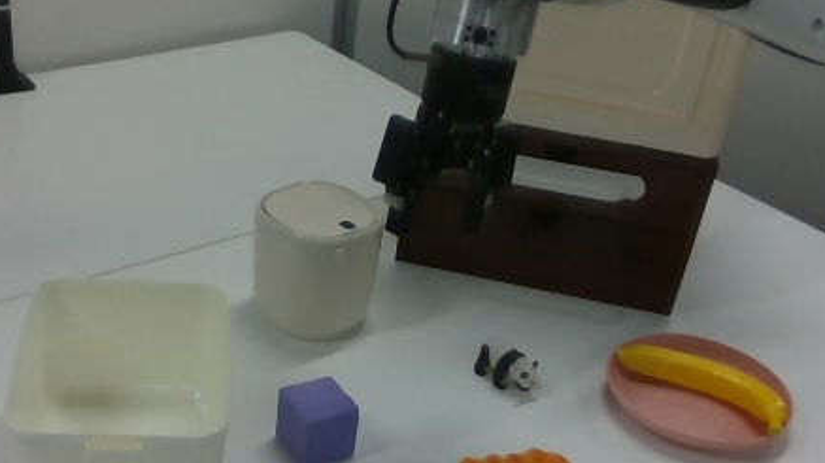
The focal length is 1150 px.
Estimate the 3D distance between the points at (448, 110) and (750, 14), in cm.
31.9
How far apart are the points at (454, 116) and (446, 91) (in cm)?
2.6
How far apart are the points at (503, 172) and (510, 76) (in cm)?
10.9
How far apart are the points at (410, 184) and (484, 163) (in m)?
0.08
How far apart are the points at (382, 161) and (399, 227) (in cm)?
6.1
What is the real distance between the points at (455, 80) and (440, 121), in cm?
3.9
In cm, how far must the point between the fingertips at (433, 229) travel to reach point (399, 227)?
5.0
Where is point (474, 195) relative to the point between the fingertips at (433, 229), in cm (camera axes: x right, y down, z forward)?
4.0, -3.2, 1.5
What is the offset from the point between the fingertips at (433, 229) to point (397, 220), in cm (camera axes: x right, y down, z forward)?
-3.5, -0.5, -4.1
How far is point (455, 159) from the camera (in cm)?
101.2
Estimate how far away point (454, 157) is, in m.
1.01
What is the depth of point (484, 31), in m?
0.94
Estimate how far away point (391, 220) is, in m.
1.01
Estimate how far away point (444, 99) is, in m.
0.97
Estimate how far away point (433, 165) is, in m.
0.99
